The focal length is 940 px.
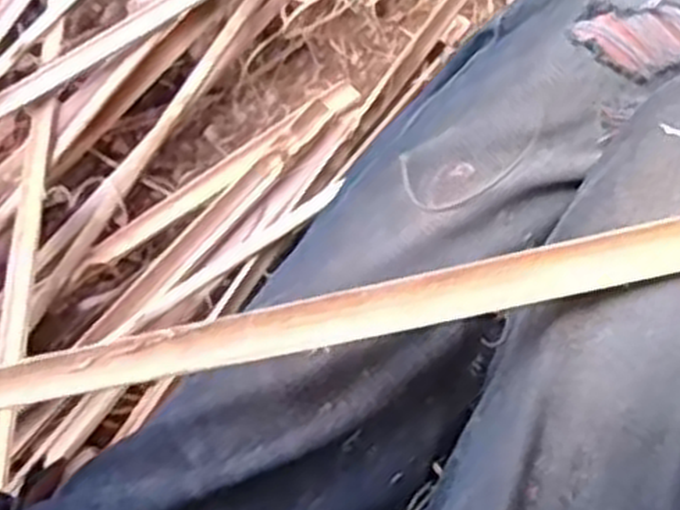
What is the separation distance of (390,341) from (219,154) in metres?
0.528

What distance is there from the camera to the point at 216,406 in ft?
1.543

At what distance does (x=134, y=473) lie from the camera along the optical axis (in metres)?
0.487

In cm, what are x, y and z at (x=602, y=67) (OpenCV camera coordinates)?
(12.1, -8.7, 42.4)

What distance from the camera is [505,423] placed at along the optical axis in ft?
1.269

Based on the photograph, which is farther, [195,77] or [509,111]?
[195,77]

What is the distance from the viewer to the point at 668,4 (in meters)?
0.426

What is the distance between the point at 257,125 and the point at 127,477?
50.4 centimetres

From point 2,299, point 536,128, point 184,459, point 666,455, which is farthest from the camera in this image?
point 2,299

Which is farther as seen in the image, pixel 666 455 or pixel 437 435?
pixel 437 435

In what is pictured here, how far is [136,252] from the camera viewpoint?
0.888 metres

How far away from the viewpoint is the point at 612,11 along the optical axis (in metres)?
0.430

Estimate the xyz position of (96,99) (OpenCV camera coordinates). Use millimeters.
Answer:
(-216, -141, 901)

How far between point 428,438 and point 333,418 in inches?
2.00

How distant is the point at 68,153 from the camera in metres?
0.899

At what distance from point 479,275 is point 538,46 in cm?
13.2

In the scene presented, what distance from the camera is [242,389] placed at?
0.462 meters

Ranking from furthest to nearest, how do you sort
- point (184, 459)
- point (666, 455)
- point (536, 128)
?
point (184, 459)
point (536, 128)
point (666, 455)

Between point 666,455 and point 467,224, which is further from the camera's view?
point 467,224

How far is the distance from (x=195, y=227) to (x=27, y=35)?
243 mm

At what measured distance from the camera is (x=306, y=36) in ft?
3.061

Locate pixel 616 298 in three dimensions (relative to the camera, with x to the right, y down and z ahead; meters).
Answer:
(0.108, 0.017, 0.358)

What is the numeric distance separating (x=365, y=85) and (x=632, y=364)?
0.608 metres
